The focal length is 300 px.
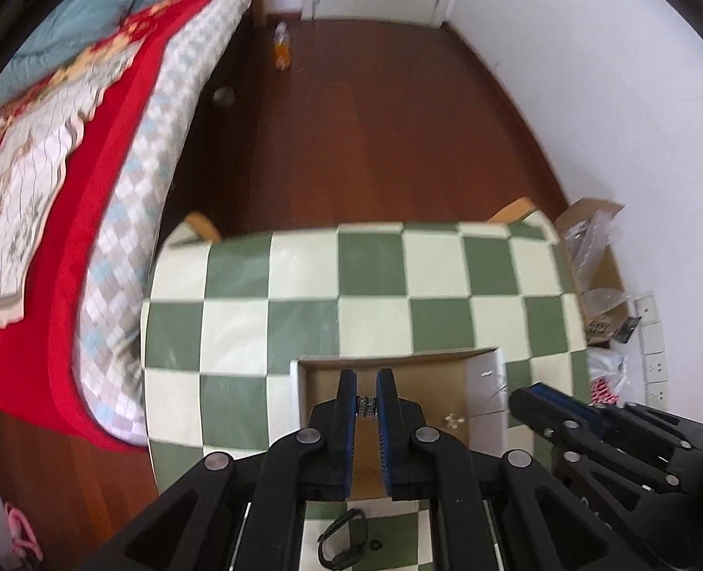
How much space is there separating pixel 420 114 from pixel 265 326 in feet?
3.604

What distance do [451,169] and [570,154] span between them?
0.480m

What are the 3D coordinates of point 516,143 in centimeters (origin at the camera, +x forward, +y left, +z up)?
(104.9, -70.9, 63.0)

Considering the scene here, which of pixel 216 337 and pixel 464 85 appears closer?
pixel 216 337

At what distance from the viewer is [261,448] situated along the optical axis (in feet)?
0.836

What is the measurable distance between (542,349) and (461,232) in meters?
0.180

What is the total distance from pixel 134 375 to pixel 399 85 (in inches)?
53.72

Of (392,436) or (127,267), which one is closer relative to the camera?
(392,436)

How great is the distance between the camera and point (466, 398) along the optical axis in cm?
28.3

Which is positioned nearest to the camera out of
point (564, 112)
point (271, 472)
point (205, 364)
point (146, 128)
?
point (271, 472)

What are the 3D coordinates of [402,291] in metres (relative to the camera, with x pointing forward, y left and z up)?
(0.316, -0.055, -0.007)

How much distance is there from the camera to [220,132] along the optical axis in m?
0.928

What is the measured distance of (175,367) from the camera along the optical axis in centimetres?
27.1

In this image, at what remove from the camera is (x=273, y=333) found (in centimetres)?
29.3

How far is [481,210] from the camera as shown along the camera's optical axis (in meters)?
0.911

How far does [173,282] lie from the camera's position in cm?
30.0

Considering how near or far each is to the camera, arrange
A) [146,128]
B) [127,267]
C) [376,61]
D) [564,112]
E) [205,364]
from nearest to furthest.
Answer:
1. [205,364]
2. [127,267]
3. [146,128]
4. [564,112]
5. [376,61]

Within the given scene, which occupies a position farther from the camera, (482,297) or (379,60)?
(379,60)

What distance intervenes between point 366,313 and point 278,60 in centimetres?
135.2

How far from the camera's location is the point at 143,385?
0.853 feet

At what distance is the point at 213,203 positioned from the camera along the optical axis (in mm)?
830

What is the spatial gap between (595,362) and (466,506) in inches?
32.79

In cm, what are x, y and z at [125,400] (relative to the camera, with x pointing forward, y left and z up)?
(25.4, 26.7, -13.0)
